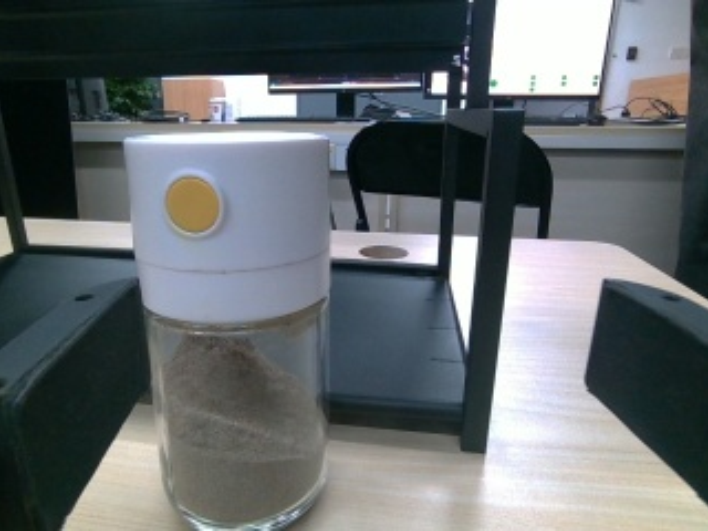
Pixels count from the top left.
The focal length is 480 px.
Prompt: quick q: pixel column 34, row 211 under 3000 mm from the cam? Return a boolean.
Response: true

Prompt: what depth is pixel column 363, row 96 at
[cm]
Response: around 207.3 cm

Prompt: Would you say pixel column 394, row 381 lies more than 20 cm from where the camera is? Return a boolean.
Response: true

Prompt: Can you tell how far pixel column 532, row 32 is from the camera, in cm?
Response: around 171.4 cm

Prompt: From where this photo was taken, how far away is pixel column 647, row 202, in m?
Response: around 1.580 m

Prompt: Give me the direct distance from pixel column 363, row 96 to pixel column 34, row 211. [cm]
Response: around 134.1 cm

